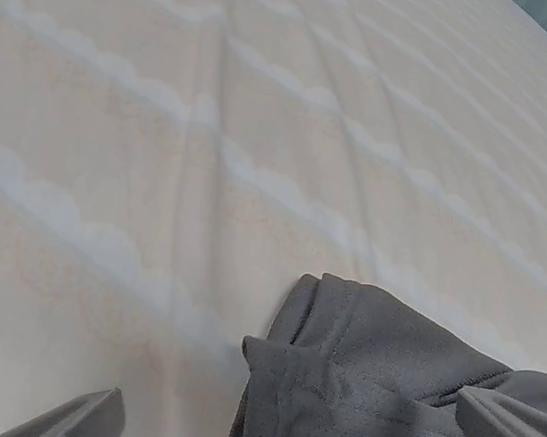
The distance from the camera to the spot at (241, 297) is 13.7 cm.
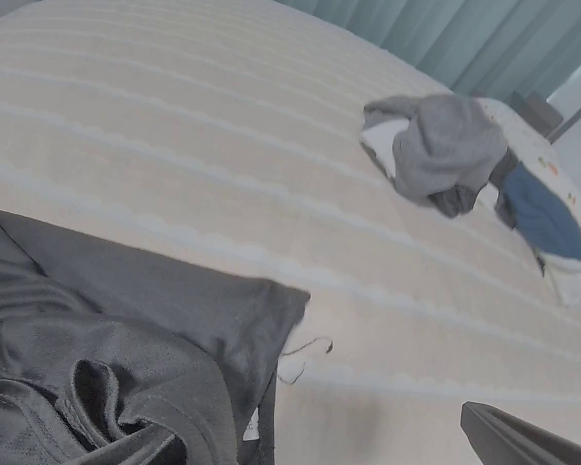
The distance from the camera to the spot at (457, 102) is 31.7 cm.
